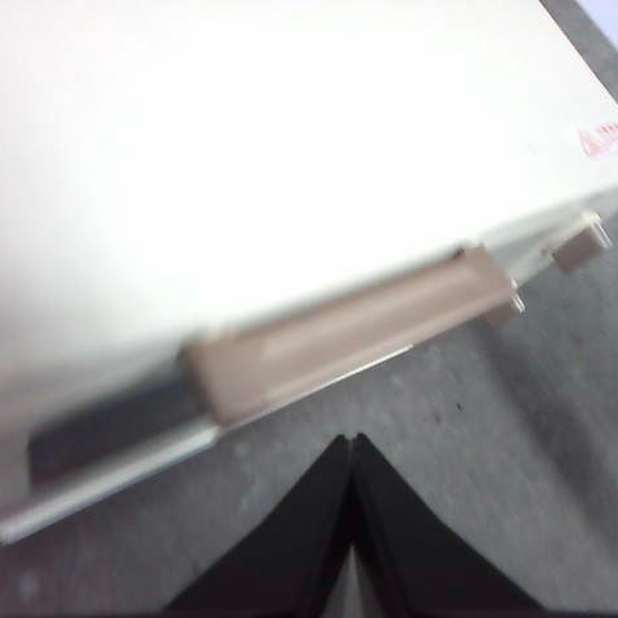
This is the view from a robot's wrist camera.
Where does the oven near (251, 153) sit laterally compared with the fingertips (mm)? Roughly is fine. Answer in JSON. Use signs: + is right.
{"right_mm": -35}
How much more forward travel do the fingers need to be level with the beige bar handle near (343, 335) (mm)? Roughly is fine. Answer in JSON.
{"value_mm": 74}
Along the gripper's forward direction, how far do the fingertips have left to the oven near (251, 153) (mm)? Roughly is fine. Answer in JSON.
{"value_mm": 96}
